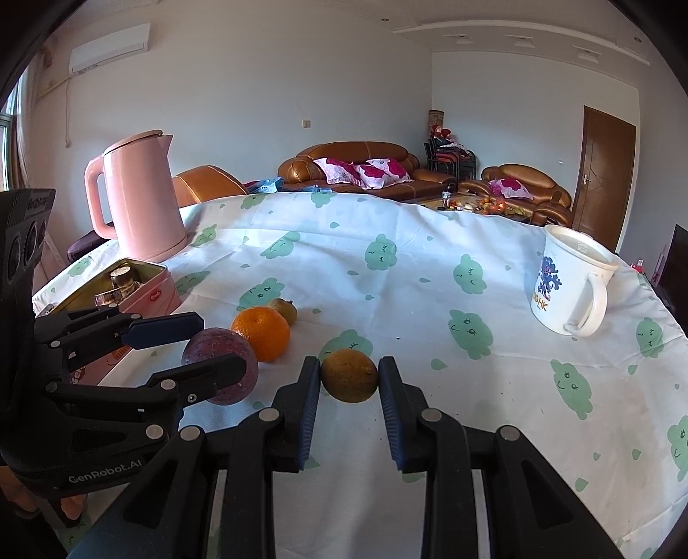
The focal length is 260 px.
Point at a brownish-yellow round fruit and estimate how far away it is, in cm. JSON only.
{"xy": [347, 373], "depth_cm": 11.2}
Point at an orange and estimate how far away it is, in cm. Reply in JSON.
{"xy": [263, 327], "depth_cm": 19.1}
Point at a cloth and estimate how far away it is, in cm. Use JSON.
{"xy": [373, 274], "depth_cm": 31.1}
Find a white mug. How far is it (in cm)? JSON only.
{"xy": [560, 311], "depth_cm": 20.7}
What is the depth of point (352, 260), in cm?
33.8
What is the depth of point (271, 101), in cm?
209.4
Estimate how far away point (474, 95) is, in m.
2.898
